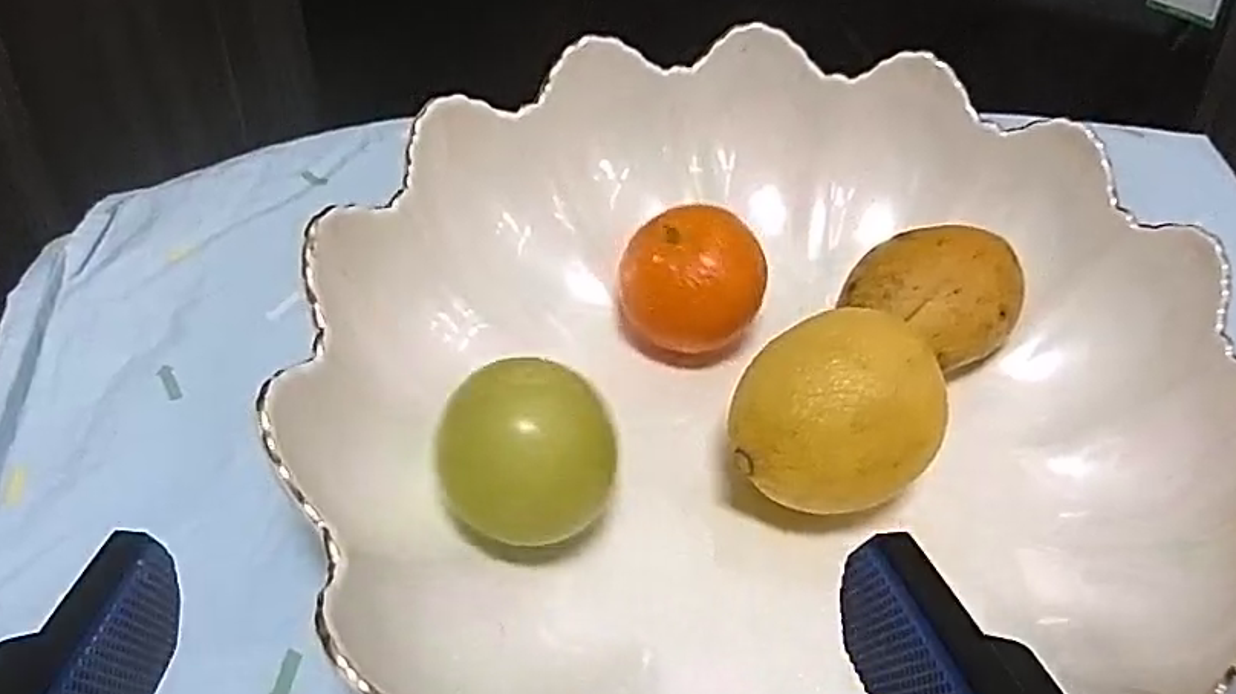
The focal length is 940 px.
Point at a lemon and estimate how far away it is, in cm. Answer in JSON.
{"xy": [839, 411], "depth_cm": 22.3}
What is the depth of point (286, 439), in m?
0.208
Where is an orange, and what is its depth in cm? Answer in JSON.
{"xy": [693, 266], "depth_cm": 28.1}
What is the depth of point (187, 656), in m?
0.231
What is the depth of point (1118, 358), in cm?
26.1
